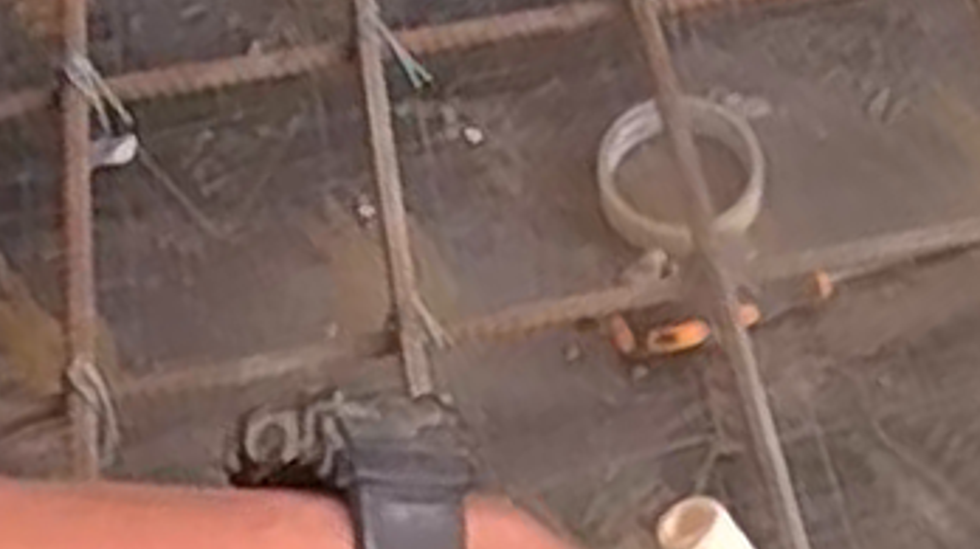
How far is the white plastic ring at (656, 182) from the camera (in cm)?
93.1
